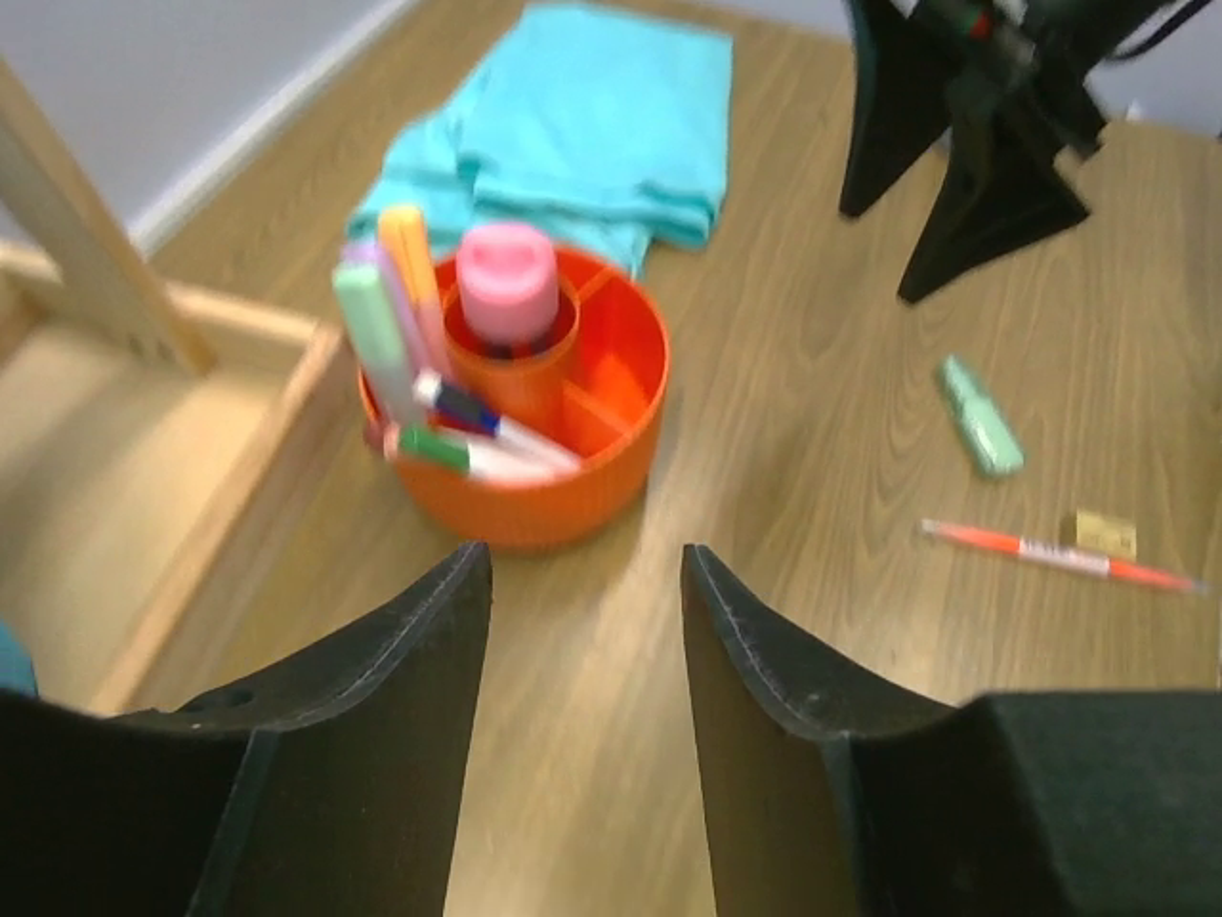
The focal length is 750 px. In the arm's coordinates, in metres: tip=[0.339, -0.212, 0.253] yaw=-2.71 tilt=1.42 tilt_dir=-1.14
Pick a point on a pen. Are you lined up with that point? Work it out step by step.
Pen: pixel (434, 392)
Spot straight below the gripper: (601, 771)
Offset right in the image ~ -0.073 m
Offset up in the image ~ 0.138 m
Image right, in the arm's axes = (cos(yaw), sin(yaw)) = (cos(-2.71), sin(-2.71)) = (-0.908, -0.418)
Image up, in the arm's axes = (-sin(yaw), cos(yaw)) = (0.418, -0.908)
Move = offset right * image right + offset up * image up = -0.073 * (-0.908, -0.418) + 0.138 * (0.418, -0.908) = (0.124, -0.095) m
New position = tip + move = (0.339, -0.212) + (0.124, -0.095) = (0.463, -0.307) m
Distance to move = sqrt(0.124**2 + (-0.095)**2) = 0.156 m
Lined up (within 0.02 m)? 0.156 >= 0.02, so no
